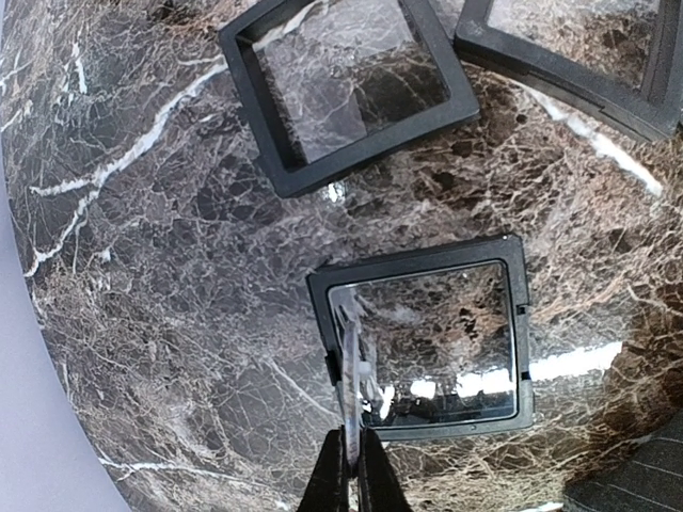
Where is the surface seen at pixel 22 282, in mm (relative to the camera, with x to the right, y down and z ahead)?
(-243, 22, 211)

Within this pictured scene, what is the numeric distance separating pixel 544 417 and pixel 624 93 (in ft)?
0.37

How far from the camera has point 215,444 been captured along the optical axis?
0.266 ft

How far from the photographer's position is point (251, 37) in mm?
114

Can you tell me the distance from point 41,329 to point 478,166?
0.994 ft

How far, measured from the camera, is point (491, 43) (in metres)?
0.08

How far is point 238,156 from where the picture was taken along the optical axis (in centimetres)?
13.0

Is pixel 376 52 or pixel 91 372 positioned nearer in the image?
pixel 376 52

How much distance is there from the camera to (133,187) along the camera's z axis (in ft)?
0.49

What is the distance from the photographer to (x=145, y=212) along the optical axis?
0.493 ft

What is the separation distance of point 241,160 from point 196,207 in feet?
0.09

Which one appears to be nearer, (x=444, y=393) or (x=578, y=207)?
(x=578, y=207)

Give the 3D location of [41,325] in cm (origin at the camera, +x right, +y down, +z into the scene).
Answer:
(-22.5, 5.5, 21.2)

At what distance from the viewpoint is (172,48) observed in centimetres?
13.0

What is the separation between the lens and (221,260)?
5.56 inches

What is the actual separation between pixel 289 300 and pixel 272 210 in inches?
1.32

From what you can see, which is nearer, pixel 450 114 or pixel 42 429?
pixel 450 114

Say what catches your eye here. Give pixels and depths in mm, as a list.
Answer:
- square black box (439, 340): 119 mm
